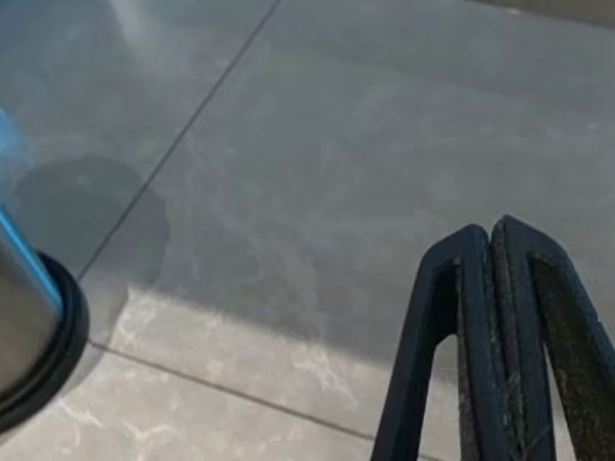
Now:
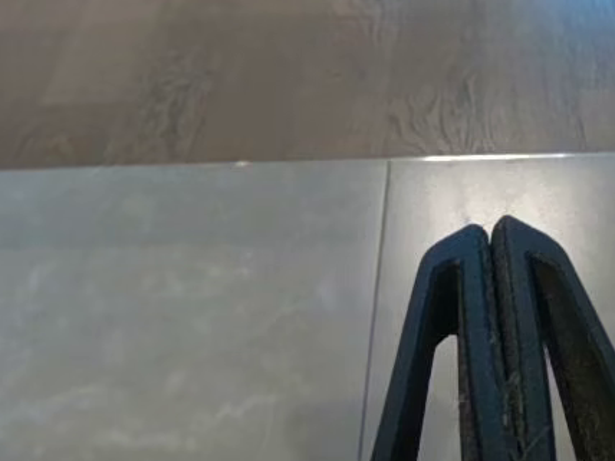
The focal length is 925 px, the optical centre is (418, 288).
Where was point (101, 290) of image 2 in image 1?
[438, 125]
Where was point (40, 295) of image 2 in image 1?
[379, 115]
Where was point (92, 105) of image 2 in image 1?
out of view
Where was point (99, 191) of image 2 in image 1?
[450, 24]
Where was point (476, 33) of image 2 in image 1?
out of view
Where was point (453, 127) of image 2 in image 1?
out of view
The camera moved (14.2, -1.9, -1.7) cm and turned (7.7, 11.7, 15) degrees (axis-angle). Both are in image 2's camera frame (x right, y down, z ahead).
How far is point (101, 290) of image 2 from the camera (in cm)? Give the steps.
Same point in image 1: (438, 125)
Lens distortion: small
With the camera's turn undone = (438, 125) rotated by (-7.7, -11.7, -15) degrees = (223, 273)
Shift in x = 223 - 101 = 122 px
Pixels from centre = 223 - 418 = -195 px
Depth = (focal length * move right - pixels from centre * move ahead) / shift = (925 * 14.2 - (-195) * (-1.7)) / 122 = (13135 - 331.5) / 122 = 12803.5 / 122 = 104.9 cm
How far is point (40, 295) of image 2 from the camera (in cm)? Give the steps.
Same point in image 1: (379, 115)
Lens distortion: small
With the camera's turn undone = (379, 115) rotated by (-7.7, -11.7, -15) degrees = (161, 278)
Shift in x = 161 - 40 = 121 px
Pixels from centre = 161 - 418 = -257 px
Depth = (focal length * move right - pixels from centre * move ahead) / shift = (925 * 14.2 - (-257) * (-1.7)) / 121 = (13135 - 436.9) / 121 = 12698.1 / 121 = 104.9 cm
